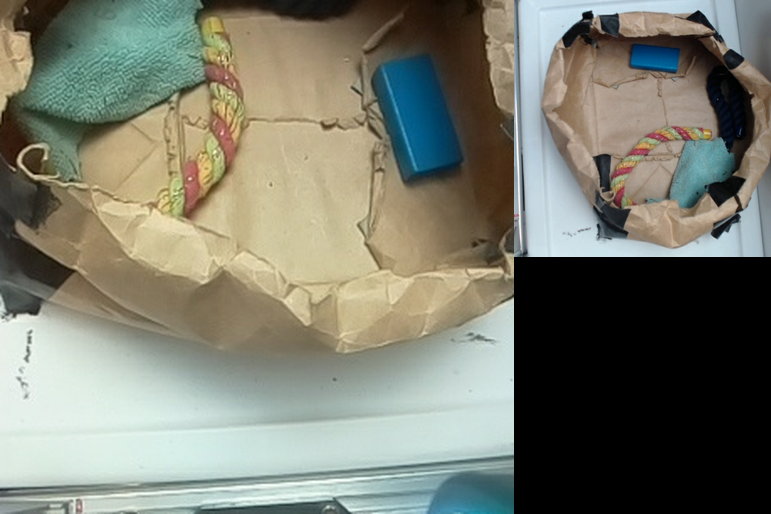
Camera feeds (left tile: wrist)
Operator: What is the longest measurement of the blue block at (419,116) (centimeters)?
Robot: 7 centimeters.
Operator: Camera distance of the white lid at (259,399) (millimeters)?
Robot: 291 millimeters.
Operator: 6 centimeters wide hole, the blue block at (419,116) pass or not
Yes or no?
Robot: Yes.
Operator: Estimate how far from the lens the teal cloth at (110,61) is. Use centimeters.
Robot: 28 centimeters.
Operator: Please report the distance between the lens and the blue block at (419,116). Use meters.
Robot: 0.29 meters.
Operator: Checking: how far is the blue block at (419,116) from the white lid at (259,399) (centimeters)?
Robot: 17 centimeters.
